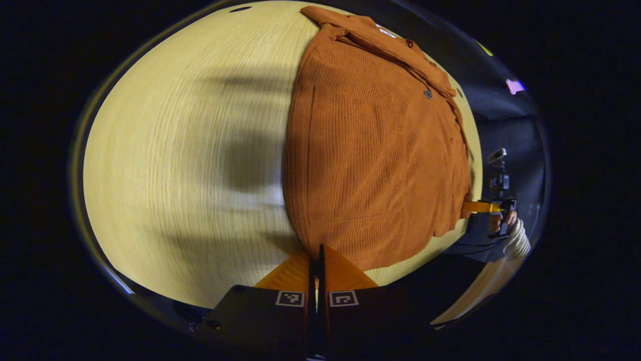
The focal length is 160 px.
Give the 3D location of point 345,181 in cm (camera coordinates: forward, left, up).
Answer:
(13.7, -2.3, 0.3)

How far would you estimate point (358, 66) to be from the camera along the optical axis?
133 millimetres

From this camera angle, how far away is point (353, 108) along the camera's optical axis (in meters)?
0.134

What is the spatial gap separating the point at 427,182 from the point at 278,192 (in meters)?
0.210

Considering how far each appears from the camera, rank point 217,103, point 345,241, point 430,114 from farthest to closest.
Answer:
point 430,114 > point 345,241 > point 217,103

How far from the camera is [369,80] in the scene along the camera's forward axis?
0.138 metres

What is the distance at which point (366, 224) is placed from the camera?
15.2cm

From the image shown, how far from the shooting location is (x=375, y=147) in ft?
0.483

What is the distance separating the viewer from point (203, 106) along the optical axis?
90mm

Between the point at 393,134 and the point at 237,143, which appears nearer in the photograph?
the point at 237,143

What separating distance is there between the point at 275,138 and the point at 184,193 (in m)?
0.091

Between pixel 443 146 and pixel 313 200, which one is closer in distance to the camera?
pixel 313 200

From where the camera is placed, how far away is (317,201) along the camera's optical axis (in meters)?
0.130

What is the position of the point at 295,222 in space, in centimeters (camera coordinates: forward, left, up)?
(12.7, 2.0, -3.5)

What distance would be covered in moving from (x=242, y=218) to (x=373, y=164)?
12.9 cm

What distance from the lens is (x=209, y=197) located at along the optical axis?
0.103 meters

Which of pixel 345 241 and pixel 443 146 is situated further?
pixel 443 146

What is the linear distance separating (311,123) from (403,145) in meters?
0.117

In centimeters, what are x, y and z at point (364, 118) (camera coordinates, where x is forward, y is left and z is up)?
(14.0, -4.4, 7.3)

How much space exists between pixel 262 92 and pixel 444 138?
303 millimetres

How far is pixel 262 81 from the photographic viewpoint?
10.4 centimetres

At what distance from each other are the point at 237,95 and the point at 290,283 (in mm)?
158

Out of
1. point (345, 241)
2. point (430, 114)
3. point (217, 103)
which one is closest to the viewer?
point (217, 103)
